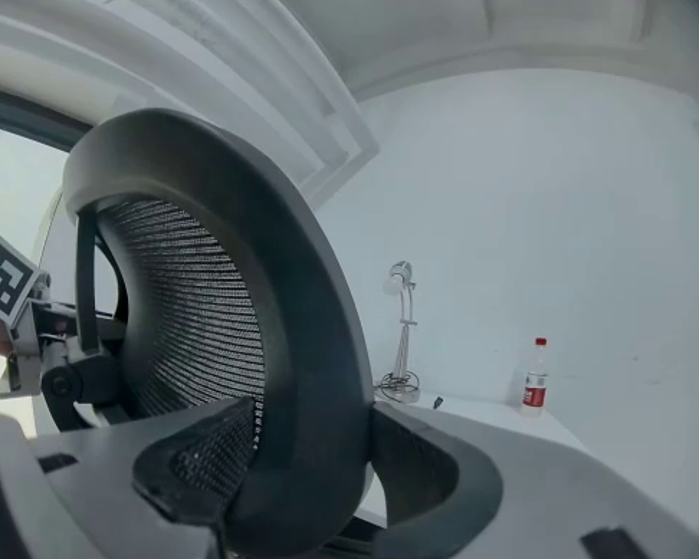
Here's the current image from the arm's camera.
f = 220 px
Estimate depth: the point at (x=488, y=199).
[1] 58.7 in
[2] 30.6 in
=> [2] 30.6 in
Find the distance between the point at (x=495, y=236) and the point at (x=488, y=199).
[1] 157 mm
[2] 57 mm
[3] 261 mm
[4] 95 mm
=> [1] 157 mm
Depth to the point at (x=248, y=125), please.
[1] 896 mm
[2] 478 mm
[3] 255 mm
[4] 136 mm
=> [1] 896 mm
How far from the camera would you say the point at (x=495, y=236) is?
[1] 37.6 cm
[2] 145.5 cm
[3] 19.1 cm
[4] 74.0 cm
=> [4] 74.0 cm
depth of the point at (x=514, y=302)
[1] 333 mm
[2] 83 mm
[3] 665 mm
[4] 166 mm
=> [3] 665 mm
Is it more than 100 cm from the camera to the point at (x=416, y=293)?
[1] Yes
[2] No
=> [2] No
